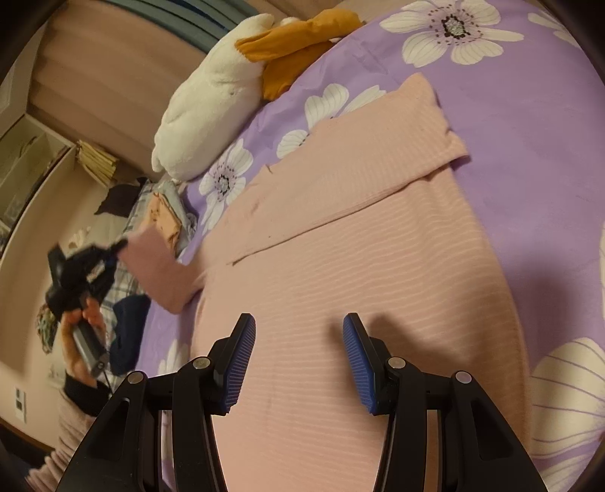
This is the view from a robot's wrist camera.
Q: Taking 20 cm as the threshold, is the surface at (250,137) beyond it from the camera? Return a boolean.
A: True
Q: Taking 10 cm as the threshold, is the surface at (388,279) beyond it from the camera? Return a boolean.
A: True
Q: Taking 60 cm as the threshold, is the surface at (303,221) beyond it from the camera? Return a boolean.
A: False
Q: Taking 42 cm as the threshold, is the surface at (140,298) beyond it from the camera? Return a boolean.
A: True
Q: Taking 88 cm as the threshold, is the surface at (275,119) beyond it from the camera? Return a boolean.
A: False
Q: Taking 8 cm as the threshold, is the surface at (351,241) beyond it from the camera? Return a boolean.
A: True
